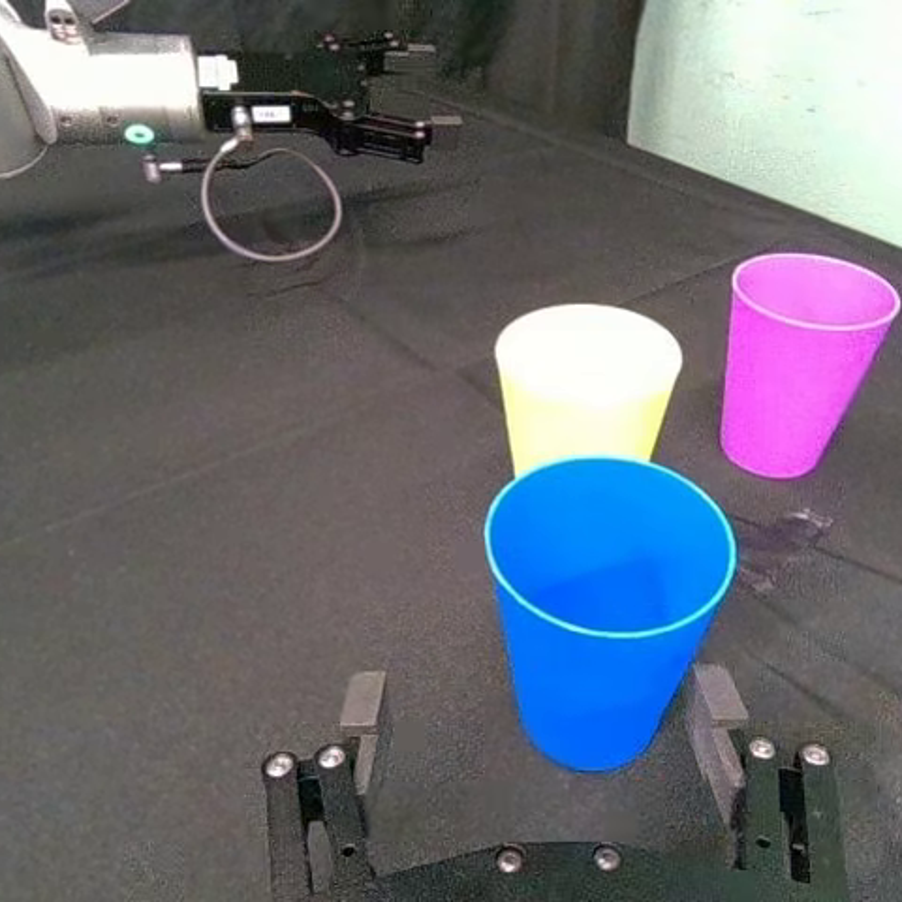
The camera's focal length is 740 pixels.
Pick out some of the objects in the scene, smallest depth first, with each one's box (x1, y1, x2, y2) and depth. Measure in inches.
blue cup: [485, 459, 737, 770]; 9.2 in
magenta cup: [722, 254, 900, 479]; 10.6 in
yellow cup: [496, 304, 682, 475]; 11.1 in

